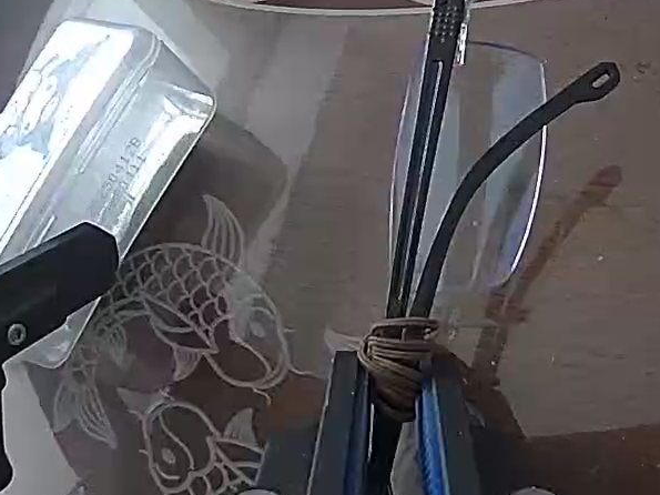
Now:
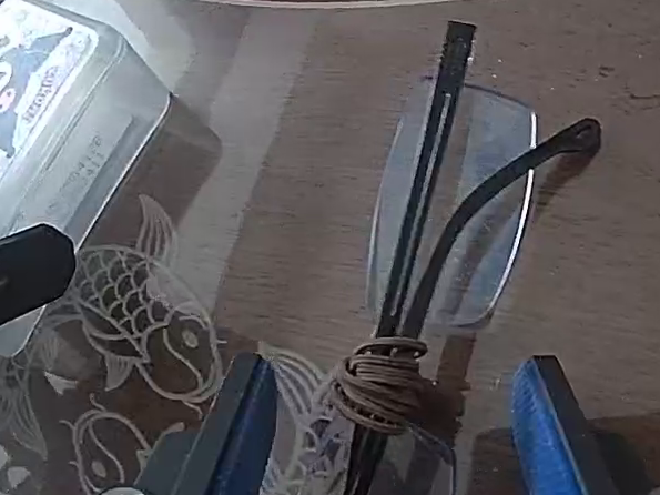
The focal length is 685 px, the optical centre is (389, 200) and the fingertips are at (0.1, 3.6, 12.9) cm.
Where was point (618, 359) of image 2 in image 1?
out of view
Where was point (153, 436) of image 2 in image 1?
[222, 423]
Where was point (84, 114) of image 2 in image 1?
[123, 118]
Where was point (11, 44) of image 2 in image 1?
[60, 59]
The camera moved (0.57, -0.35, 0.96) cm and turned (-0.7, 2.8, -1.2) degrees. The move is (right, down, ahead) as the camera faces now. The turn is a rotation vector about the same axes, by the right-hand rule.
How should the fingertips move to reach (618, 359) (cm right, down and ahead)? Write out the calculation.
Match in image 1: out of view, so can't triangulate
Estimated depth ~ 12.8 cm
Right of the camera ~ 4.6 cm
Down from the camera ~ 3.1 cm
From the fingertips = (right, down, depth) - fingertips = (4.6, 3.1, 12.8) - (0.1, 3.6, 12.9) = (4.5, -0.5, -0.1) cm
If I closed now, would that point be between the fingertips? maybe
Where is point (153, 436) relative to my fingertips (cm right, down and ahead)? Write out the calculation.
Match in image 1: (222, 423)
Lens distortion: too large to triangulate
Estimated depth ~ 14.6 cm
Right of the camera ~ -5.5 cm
Down from the camera ~ 5.5 cm
From the fingertips = (right, down, depth) - fingertips = (-5.5, 5.5, 14.6) - (0.1, 3.6, 12.9) = (-5.6, 1.9, 1.7) cm
If I closed now, would that point be between the fingertips? no
